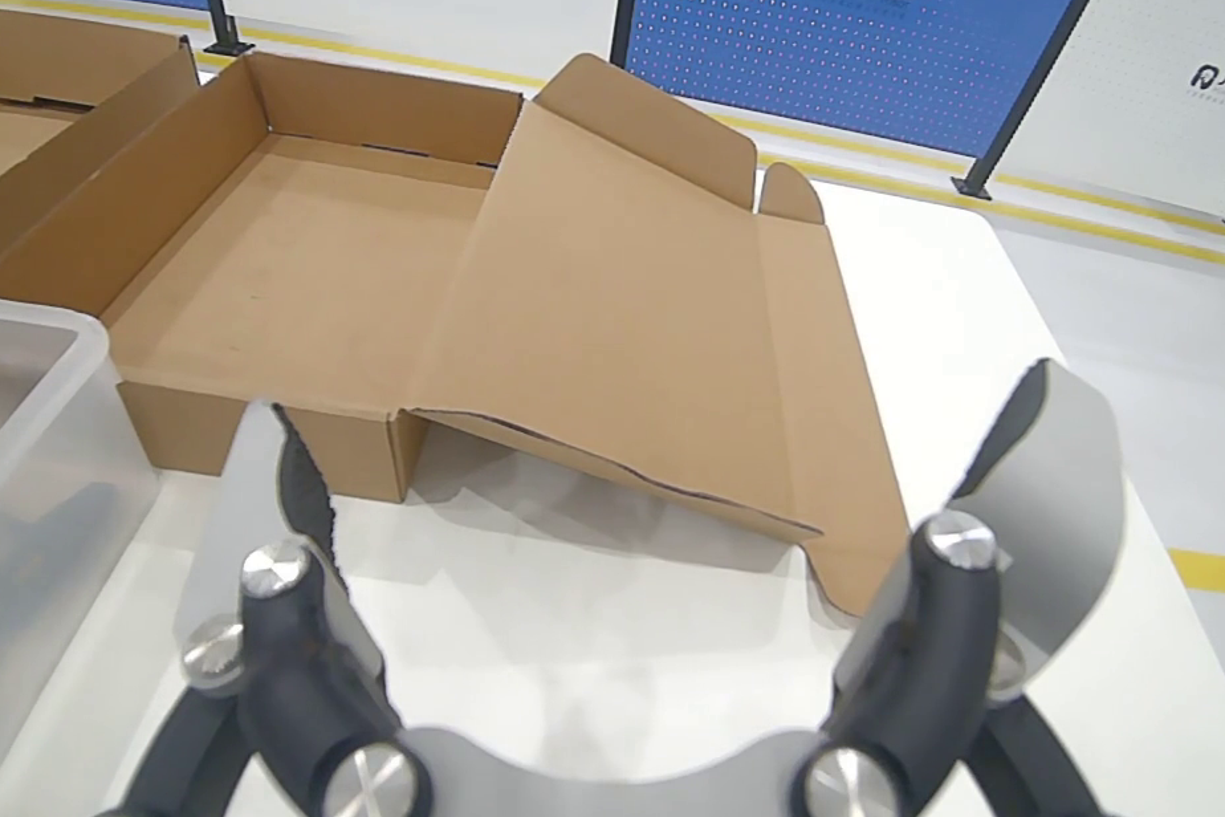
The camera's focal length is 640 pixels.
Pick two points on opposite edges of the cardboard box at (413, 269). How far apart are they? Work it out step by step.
Actual size: about 48.2 cm
Opposite edges: (68, 196), (863, 364)
Apparent size = sqrt((863 - 68)^2 + (364 - 196)^2) = 813 px
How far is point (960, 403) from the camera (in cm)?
41.8
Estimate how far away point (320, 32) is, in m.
2.33
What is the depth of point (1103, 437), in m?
0.09
